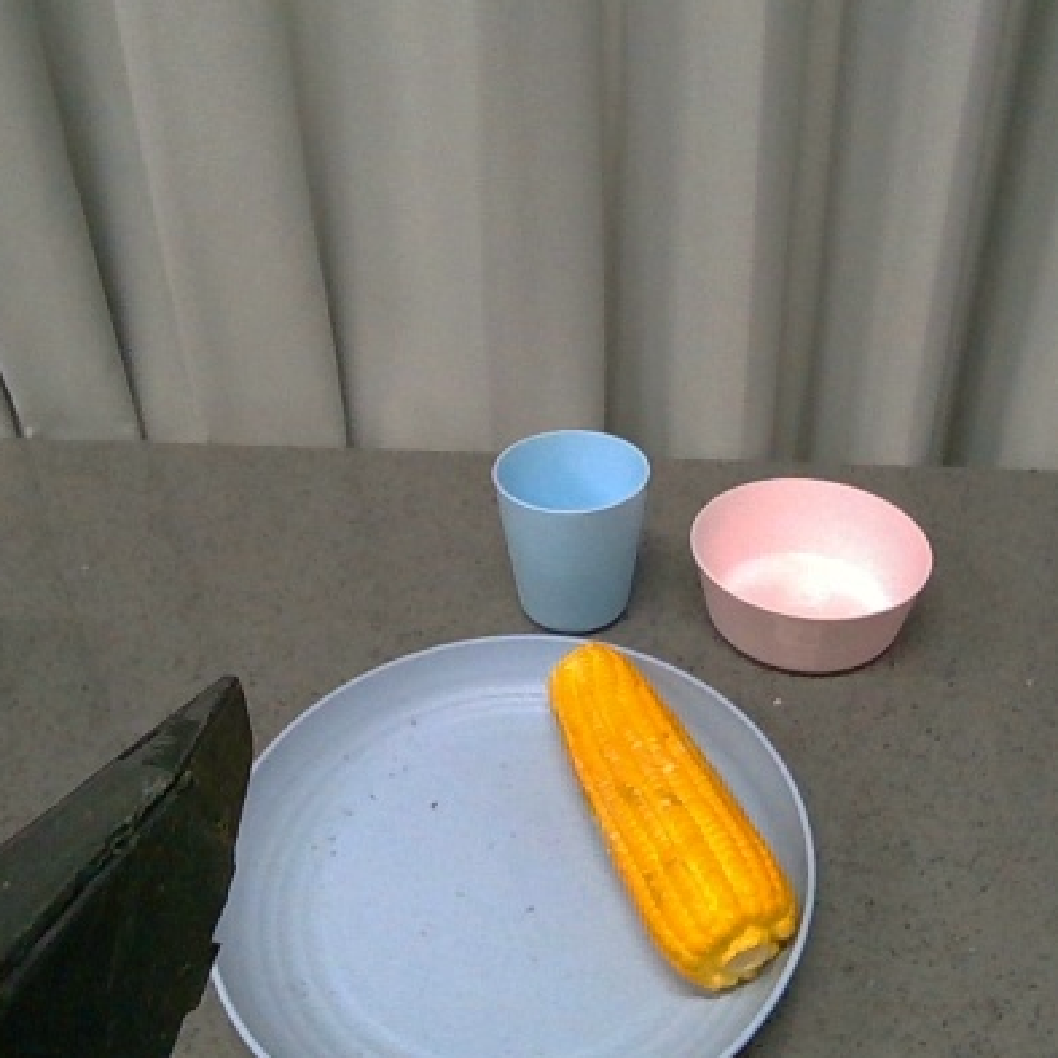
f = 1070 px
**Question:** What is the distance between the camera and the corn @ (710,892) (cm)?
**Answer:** Roughly 35.9 centimeters

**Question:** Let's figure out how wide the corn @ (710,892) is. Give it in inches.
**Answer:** Roughly 1.9 inches

